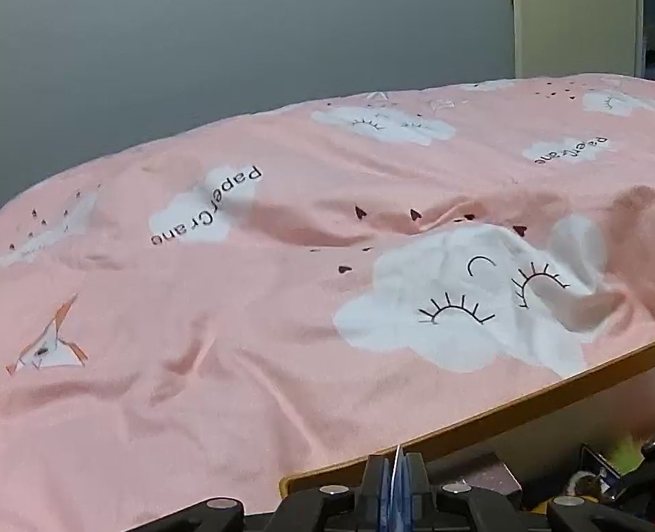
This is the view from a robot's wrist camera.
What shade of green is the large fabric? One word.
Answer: Pink
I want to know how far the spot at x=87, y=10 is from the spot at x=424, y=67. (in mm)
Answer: About 1355 millimeters
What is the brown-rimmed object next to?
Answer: The brown-rimmed object is next to the printed fabric.
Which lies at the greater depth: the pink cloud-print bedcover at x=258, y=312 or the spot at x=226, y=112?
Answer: The spot at x=226, y=112
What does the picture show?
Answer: A pink fabric printed with white clouds, small dark hearts and lettering lies before a grey wall, with a brown-edged box or tray and a black gripper at the bottom.
